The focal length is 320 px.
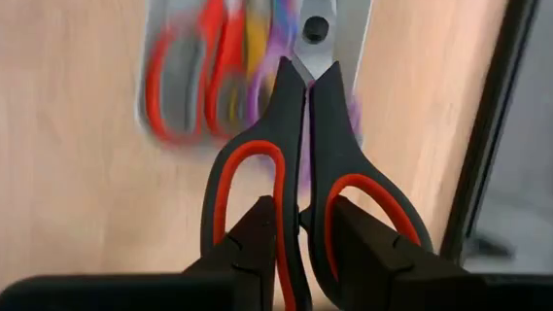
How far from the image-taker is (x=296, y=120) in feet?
0.352

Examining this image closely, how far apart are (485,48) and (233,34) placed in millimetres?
262

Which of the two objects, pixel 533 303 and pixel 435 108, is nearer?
pixel 533 303

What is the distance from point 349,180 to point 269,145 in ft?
0.091

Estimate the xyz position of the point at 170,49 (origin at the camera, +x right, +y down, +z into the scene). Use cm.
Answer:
(-7.7, -7.7, 22.5)

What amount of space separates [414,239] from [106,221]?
0.219m

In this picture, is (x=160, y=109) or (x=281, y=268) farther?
(x=160, y=109)

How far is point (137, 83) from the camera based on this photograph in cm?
22.2

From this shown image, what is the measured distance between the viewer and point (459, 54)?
0.314 m

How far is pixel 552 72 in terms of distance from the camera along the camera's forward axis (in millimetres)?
357

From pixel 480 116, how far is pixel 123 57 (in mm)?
344

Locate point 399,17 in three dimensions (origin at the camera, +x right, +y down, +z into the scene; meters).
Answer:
(0.111, -0.124, 0.285)

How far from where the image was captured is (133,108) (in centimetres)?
22.5

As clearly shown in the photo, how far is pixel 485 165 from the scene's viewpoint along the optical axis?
336 millimetres

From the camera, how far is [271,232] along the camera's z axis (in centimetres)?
7.7

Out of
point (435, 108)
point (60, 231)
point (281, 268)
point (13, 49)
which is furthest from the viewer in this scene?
point (435, 108)

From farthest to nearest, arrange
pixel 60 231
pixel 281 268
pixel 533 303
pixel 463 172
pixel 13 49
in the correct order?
pixel 463 172 → pixel 60 231 → pixel 13 49 → pixel 281 268 → pixel 533 303

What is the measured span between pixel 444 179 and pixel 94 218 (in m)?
0.332

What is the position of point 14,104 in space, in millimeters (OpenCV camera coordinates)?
(-172, -33, 200)

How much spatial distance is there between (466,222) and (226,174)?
33.1cm

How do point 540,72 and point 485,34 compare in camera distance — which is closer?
point 485,34

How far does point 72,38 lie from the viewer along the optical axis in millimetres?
204

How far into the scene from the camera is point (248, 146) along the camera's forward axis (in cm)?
10.4
